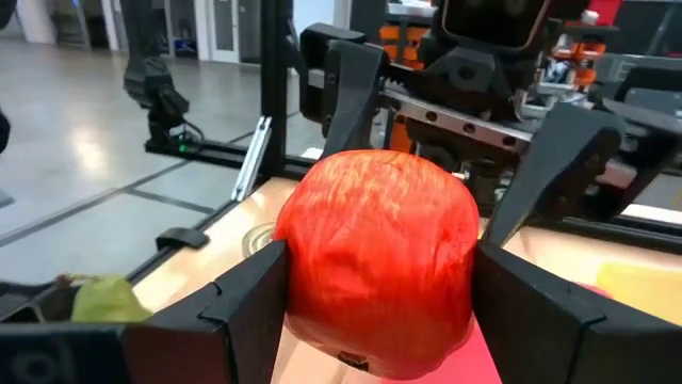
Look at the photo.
From the camera's viewpoint, the closer of the spot at 434,200 and the spot at 531,149 is the spot at 434,200.
Between the spot at 470,324 and the spot at 563,146, the greater distance from the camera belongs to the spot at 563,146.
The range offset of the spot at 111,200 beyond the spot at 439,29 is 2065 millimetres.
The spot at 11,335 lies at roughly 34 millimetres from the camera.
The spot at 111,200 and the spot at 439,29 sit about 2590 millimetres from each other.
